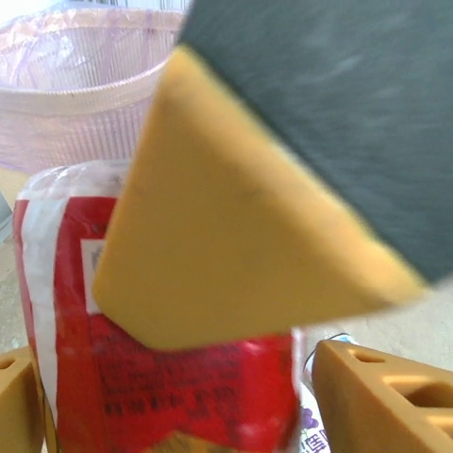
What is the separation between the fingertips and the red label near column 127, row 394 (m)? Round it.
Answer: 0.03 m
